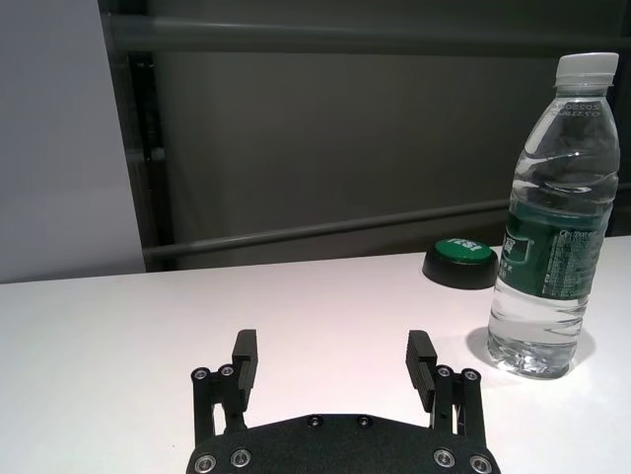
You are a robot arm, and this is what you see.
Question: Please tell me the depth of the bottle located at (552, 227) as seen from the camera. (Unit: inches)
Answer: 10 inches

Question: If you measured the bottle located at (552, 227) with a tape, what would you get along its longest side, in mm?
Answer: 228 millimeters

